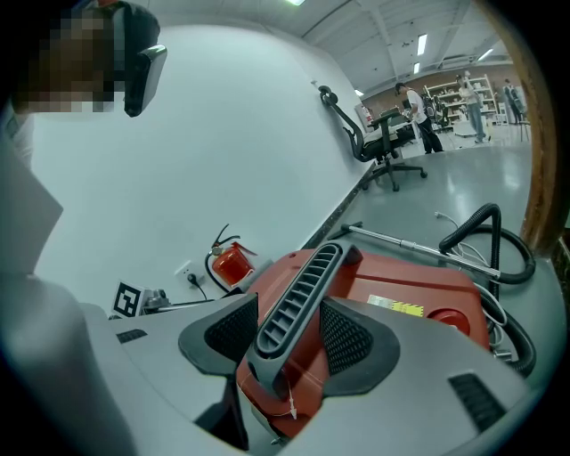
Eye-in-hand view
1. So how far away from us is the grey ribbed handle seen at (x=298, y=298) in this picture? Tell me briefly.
Around 9.9 cm.
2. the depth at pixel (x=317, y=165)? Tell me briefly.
Looks like 93.8 cm.
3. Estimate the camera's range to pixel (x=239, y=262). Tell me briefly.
Maybe 47.5 cm.
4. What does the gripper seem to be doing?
It seems to be gripping or reaching for the handle on a red machine with a hose.
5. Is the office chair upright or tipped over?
upright
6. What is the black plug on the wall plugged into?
a white wall socket
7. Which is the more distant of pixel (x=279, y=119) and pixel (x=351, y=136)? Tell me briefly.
Pixel (x=351, y=136) sits farther back.
